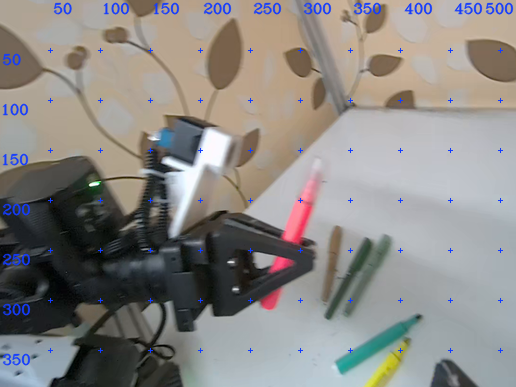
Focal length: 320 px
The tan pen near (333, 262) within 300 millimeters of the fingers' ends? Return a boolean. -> False
